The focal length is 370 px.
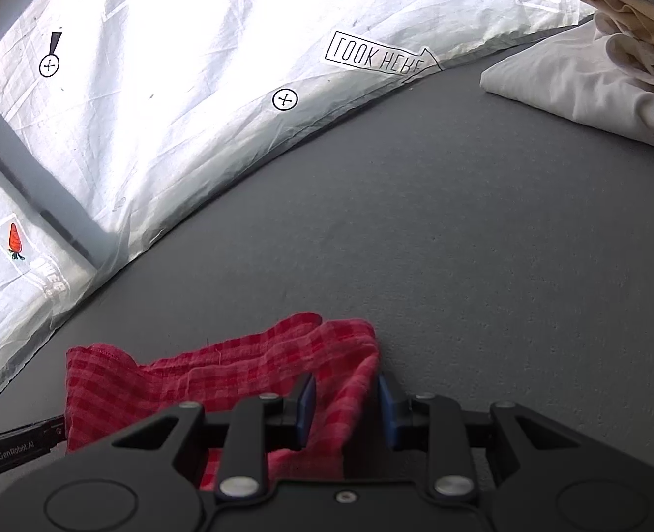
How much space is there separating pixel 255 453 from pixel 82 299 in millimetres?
535

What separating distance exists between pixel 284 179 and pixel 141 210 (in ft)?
0.706

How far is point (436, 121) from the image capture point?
306 millimetres

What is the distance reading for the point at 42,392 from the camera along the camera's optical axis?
0.379 metres

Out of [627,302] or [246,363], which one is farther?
[246,363]

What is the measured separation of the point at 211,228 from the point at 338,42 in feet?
0.858

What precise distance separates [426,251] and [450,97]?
8.31 inches

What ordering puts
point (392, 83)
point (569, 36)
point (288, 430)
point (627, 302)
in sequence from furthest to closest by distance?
point (392, 83) > point (569, 36) > point (627, 302) > point (288, 430)

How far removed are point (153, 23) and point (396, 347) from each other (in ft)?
1.289

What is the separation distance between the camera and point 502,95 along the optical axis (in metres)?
0.285

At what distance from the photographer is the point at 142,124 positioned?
0.368m

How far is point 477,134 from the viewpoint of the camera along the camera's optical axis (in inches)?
10.42

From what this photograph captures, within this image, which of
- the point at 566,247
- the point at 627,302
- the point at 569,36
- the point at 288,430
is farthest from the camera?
the point at 569,36

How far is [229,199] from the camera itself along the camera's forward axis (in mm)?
409

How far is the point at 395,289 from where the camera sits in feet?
0.665

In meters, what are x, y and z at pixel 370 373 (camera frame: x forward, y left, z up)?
(0.143, -0.017, -0.043)

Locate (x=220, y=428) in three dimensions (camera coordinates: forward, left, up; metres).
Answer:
(0.084, 0.028, -0.041)

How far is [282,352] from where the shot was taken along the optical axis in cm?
17.4

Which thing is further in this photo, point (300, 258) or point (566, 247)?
point (300, 258)

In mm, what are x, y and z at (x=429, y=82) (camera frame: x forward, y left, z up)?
(373, -114, 214)

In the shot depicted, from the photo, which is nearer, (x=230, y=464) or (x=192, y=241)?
(x=230, y=464)

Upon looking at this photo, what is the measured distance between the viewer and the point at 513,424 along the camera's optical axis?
7.1 cm

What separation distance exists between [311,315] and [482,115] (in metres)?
0.233
